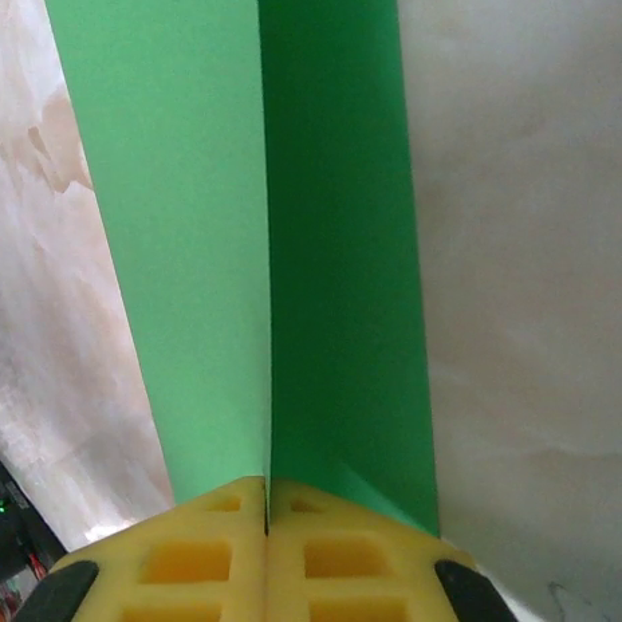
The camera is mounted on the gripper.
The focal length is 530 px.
Getting the TCP in line with the green paper seen at (160, 55) takes 0.02 m left and 0.07 m up.
The forward distance from the fingertips along the gripper's axis to the green paper seen at (160, 55) is 0.05 m.
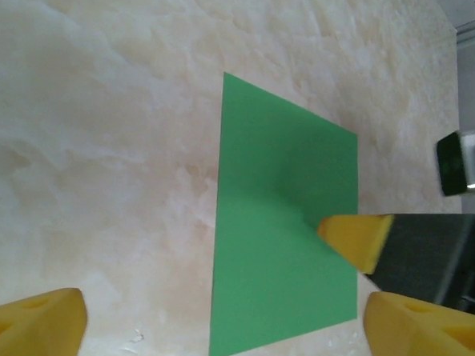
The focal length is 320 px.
The forward distance from the fingertips along the gripper's axis to the green sheet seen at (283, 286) is 0.12 m.
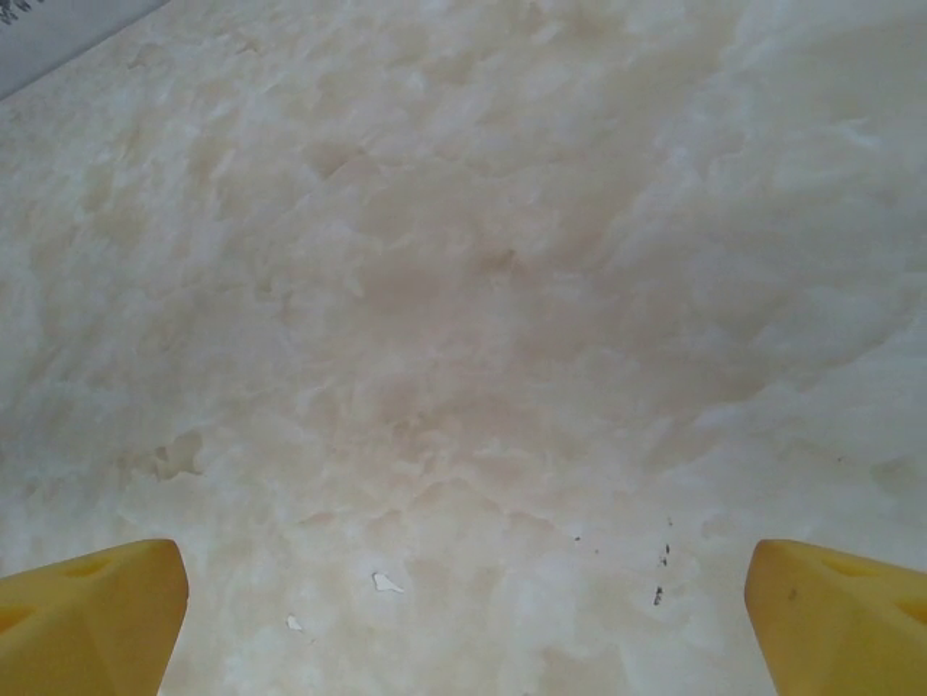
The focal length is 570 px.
The forward distance from the fingertips along the gripper's axis to the small white fleck seen at (384, 586) is 0.11 m.
